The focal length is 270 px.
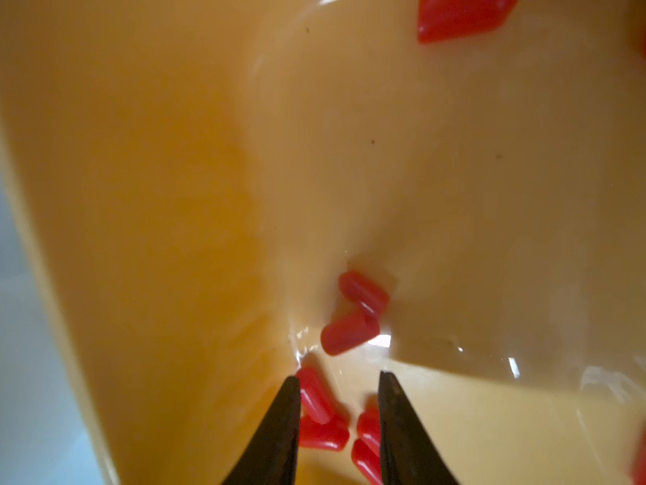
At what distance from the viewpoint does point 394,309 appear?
0.102 meters

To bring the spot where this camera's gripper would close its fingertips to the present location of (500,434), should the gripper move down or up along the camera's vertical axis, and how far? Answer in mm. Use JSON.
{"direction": "down", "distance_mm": 18}

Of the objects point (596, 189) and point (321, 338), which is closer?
point (596, 189)

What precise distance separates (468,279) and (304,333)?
2.72 inches

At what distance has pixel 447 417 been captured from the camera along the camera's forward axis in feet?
0.347

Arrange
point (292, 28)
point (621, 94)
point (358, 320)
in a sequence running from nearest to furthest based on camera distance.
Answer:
point (621, 94), point (292, 28), point (358, 320)

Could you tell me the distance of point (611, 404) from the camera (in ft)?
0.271

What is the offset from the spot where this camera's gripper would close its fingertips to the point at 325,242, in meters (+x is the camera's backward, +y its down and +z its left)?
(-0.009, -0.049, 0.004)

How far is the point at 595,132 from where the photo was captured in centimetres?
6.8

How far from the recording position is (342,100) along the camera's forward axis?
89 millimetres

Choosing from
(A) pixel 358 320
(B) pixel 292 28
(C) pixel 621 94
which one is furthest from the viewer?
(A) pixel 358 320

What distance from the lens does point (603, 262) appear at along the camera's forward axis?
0.244ft

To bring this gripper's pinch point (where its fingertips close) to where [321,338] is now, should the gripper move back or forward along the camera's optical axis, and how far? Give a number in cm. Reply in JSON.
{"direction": "forward", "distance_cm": 1.9}

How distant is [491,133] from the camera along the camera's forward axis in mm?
77

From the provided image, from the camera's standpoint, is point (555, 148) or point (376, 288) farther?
point (376, 288)

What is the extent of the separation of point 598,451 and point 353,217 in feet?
0.359

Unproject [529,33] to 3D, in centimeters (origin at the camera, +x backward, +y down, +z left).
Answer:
(-6.7, -5.1, -5.3)

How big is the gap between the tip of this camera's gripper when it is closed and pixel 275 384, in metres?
0.032

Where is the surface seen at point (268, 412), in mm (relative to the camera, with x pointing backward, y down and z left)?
(-78, 44, 15)

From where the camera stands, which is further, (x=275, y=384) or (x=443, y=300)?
(x=275, y=384)

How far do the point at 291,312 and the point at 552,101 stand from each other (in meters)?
0.110

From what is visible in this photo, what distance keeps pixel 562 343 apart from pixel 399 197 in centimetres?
6.7

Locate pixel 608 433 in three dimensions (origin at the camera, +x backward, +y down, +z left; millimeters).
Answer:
(-85, 58, -93)

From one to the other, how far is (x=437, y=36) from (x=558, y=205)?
0.057 metres

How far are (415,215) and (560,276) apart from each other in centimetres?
4.6

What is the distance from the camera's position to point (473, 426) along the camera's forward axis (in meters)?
0.103

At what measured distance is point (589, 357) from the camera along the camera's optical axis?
82mm
